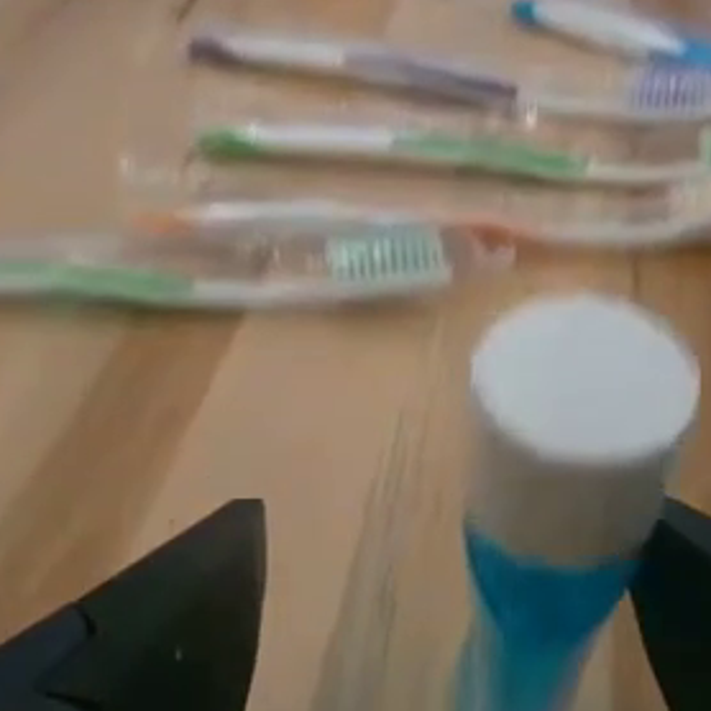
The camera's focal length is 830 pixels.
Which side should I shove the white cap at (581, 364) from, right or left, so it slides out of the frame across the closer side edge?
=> left
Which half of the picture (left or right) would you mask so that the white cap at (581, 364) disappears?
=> right
